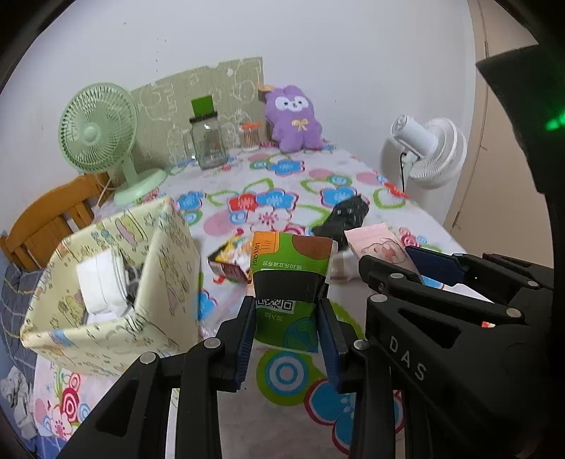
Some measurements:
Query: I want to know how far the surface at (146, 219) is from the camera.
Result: 20.5 cm or so.
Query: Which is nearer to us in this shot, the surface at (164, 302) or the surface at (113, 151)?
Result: The surface at (164, 302).
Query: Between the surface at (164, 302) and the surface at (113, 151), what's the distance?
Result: Estimated: 42.4 cm.
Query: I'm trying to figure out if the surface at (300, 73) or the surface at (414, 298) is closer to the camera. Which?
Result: The closer one is the surface at (414, 298).
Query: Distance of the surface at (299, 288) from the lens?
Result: Maybe 11.5 cm.
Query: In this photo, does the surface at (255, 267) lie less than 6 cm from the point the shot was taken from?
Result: no
